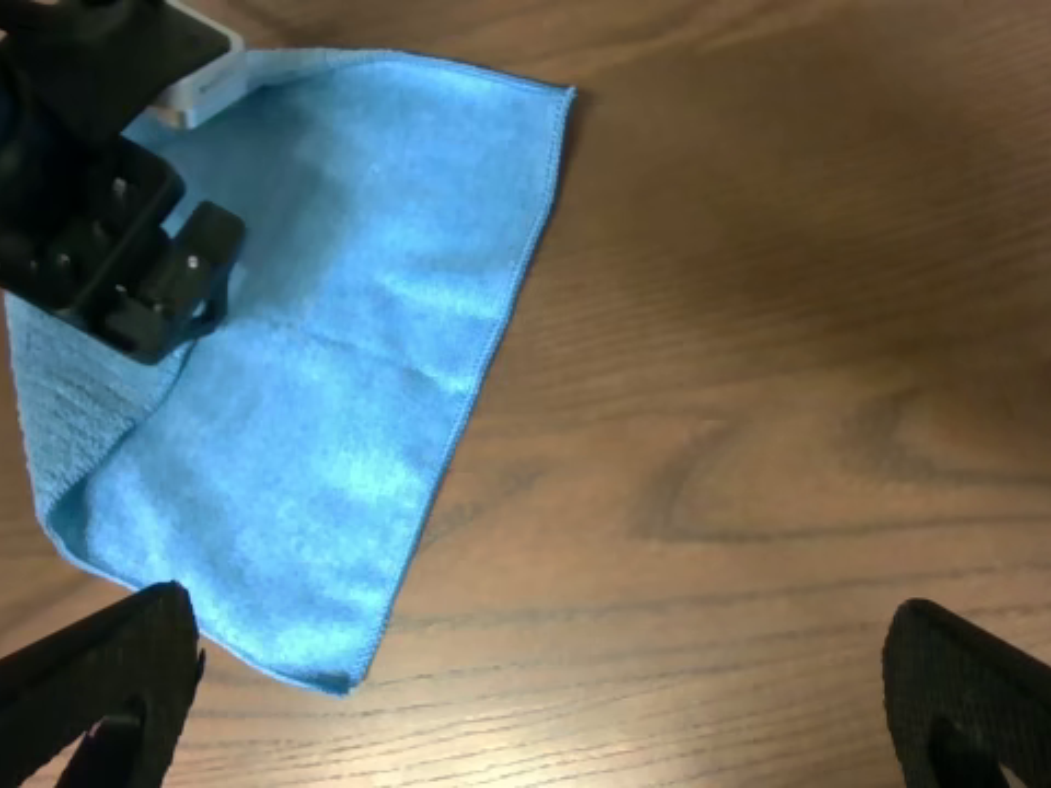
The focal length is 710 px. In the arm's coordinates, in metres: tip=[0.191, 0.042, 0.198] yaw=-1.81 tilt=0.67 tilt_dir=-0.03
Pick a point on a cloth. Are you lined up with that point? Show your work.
Cloth: pixel (239, 462)
Where the gripper would land if it went straight down: (620, 585)
Error right in the image: about -0.177 m
Error up in the image: about 0.053 m
Image right, in the arm's axes = (cos(yaw), sin(yaw)) = (cos(-1.81), sin(-1.81)) = (-0.237, -0.972)
Image up, in the arm's axes = (-sin(yaw), cos(yaw)) = (0.972, -0.237)
Move = error right * image right + error up * image up = -0.177 * (-0.237, -0.972) + 0.053 * (0.972, -0.237) = (0.093, 0.159) m
Target = tip + move = (0.191, 0.042) + (0.093, 0.159) = (0.284, 0.201) m
Length of the move = sqrt(0.093^2 + 0.159^2) = 0.184 m
Lined up (within 0.02 m)? 0.184 >= 0.02, so no
